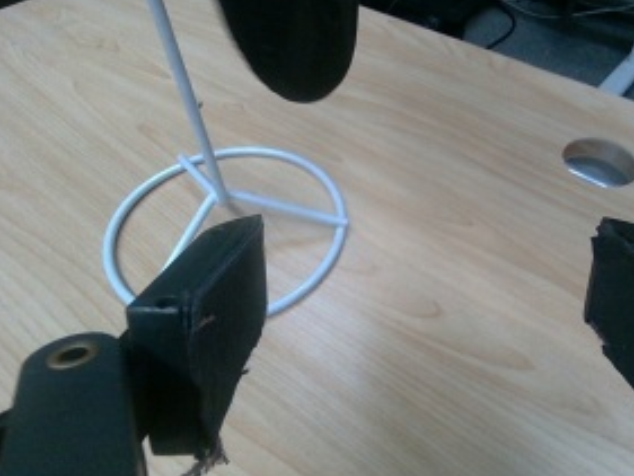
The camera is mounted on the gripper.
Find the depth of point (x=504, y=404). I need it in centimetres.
21.2 centimetres

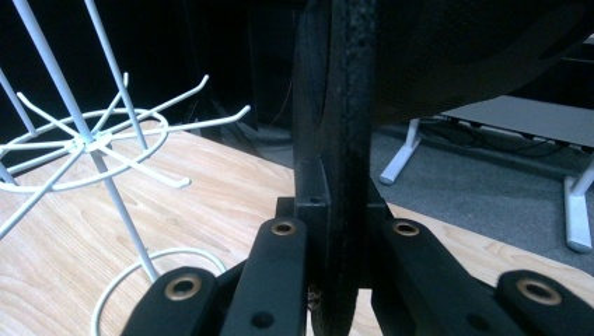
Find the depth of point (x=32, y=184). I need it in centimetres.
49.0 centimetres

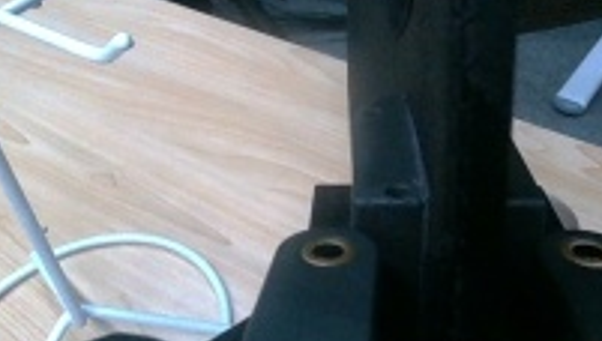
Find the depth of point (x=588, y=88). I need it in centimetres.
139.7 centimetres

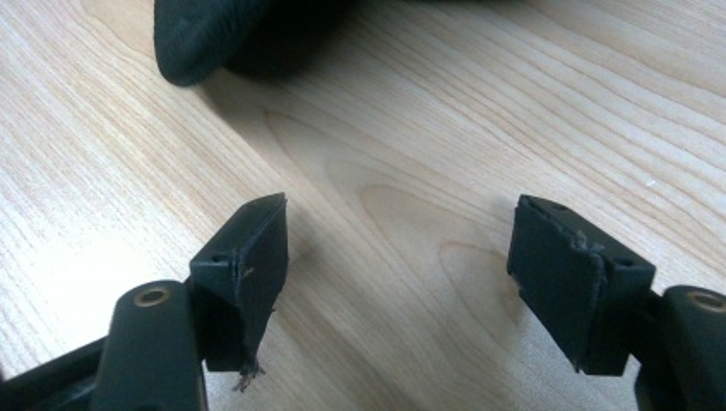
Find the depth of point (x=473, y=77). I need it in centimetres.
14.1 centimetres

